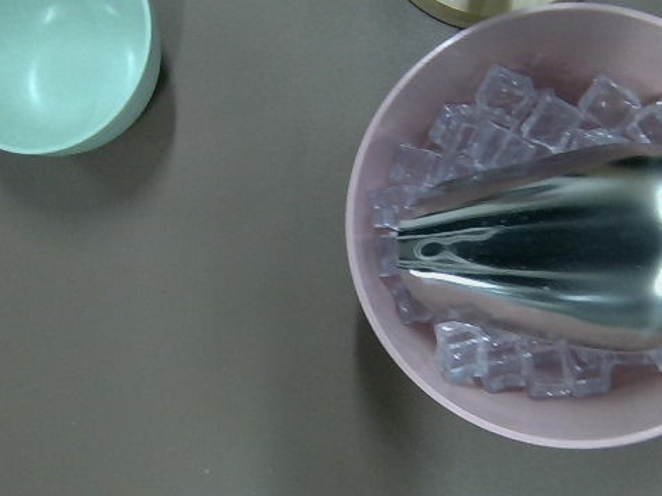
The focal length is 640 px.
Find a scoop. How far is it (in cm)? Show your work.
Pixel: (620, 246)
Endpoints: (598, 147), (598, 346)
Apparent size = 346 - 147 = 199 px
True size ≈ 8.8 cm
Depth = focal length * true size / apparent size = 640 * 8.8 / 199 = 28.3 cm
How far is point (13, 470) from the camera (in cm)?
40.8
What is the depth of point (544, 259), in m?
0.278
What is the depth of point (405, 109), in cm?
31.1
